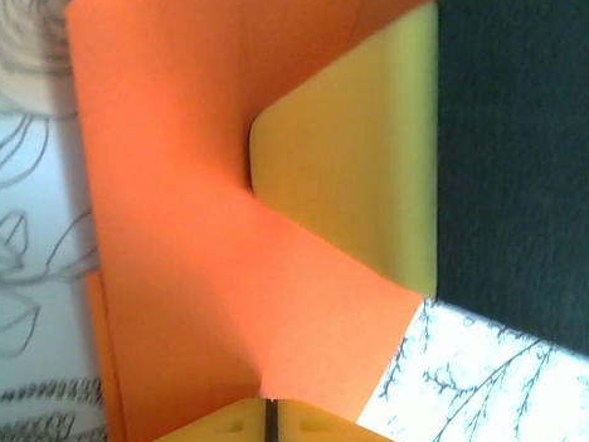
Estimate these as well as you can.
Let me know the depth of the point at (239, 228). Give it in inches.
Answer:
approx. 3.5in
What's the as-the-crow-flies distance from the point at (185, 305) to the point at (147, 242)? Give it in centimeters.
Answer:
approx. 1.3cm
